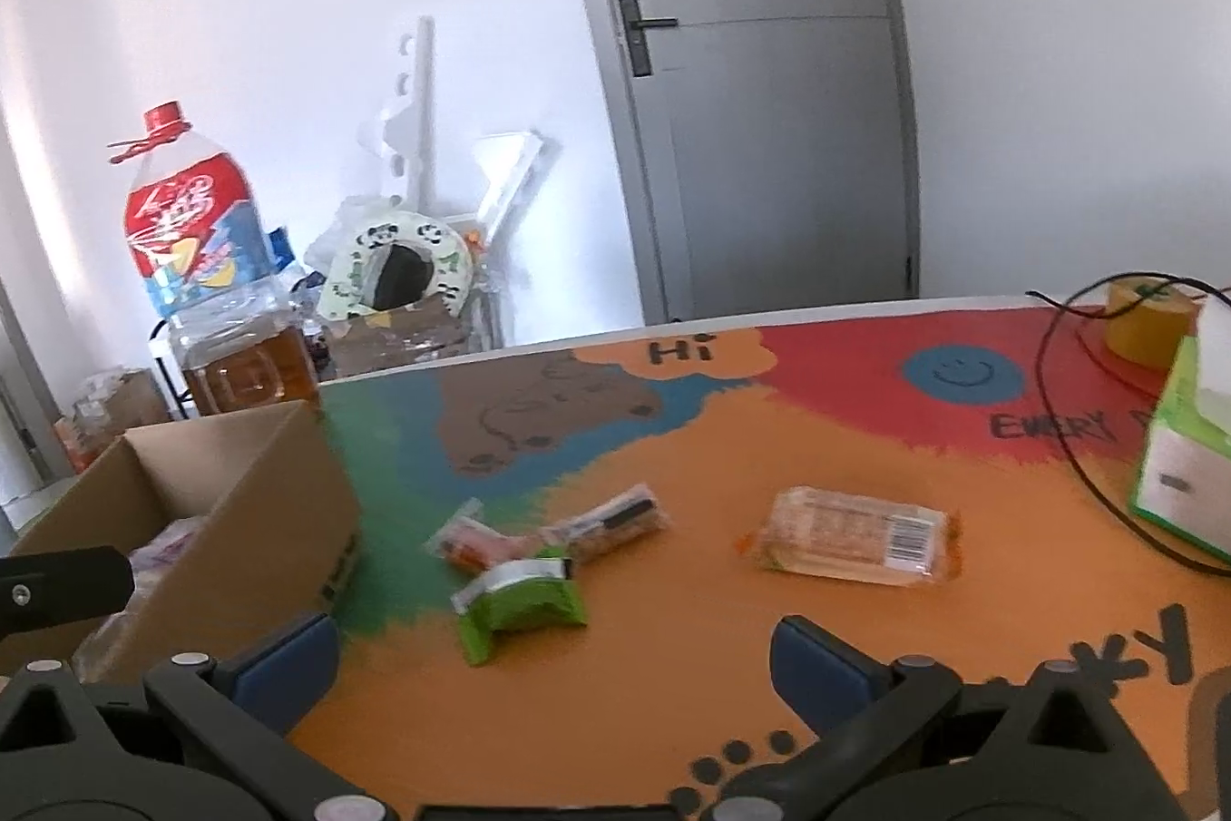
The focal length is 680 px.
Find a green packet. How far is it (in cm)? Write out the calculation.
Pixel: (523, 593)
Edge pixels: (458, 627), (572, 582)
Span in the image = sqrt((572 - 458)^2 + (627 - 582)^2) = 123 px
True span ≈ 5.8 cm
Depth = focal length * true span / span in the image = 680 * 5.8 / 123 = 32.1 cm
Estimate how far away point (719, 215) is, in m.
1.85
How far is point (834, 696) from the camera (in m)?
0.10
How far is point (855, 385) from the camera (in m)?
0.44
